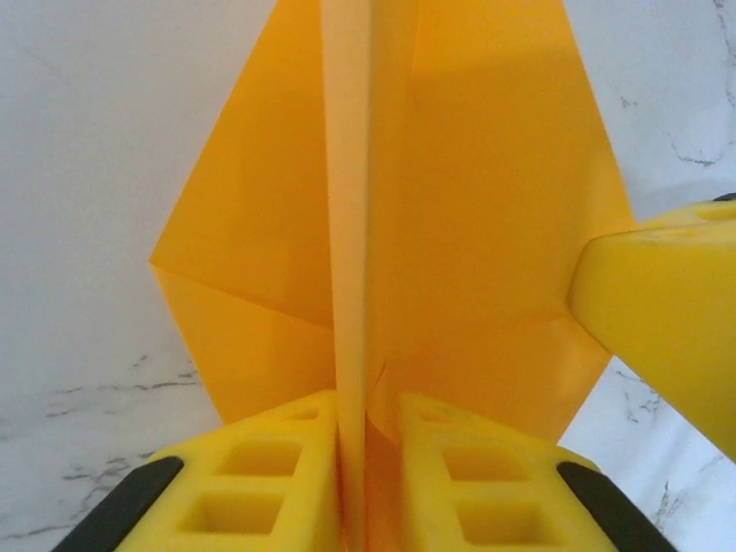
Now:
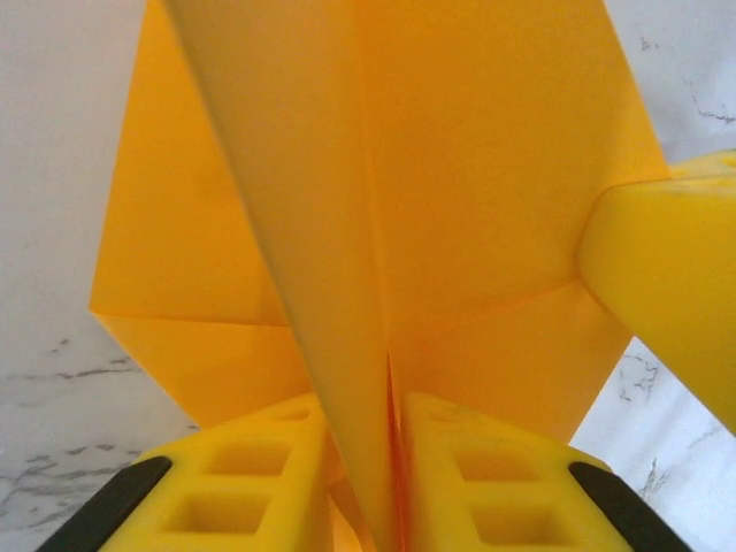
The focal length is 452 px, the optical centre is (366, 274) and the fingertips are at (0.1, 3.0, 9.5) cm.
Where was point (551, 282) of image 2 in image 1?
[543, 313]
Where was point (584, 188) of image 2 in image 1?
[572, 237]
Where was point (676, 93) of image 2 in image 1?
[656, 142]
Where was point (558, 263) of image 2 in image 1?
[548, 299]
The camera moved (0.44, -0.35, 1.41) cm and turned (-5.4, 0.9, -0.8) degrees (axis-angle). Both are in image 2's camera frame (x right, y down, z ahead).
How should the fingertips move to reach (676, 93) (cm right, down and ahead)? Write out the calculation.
Same point in image 1: (656, 142)
Lens distortion: small
Corrected for the turn = (656, 142) rotated by (5.4, -0.9, 0.8) degrees = (657, 100)
Shift in x = 657 − 676 = -19 px
Pixels from centre = 657 − 366 = 291 px
Depth = (focal length × move right − pixels from centre × move ahead) / shift = (452 × 0.44 − 291 × 1.41) / (-19) = (198.88 − 410.31) / (-19) = -211.43 / (-19) = 11.1 cm
Right of the camera = (x − centre x) × depth / focal length = (676 − 366) × 11.1 / 452 = 7.6 cm
Down from the camera = (y − centre y) × depth / focal length = (93 − 274) × 11.1 / 452 = -4.4 cm
Offset = (right, down, depth) − fingertips = (7.6, -4.4, 11.1) − (0.1, 3.0, 9.5) = (7.5, -7.4, 1.6) cm
Would the fingertips close on that exact spot? no
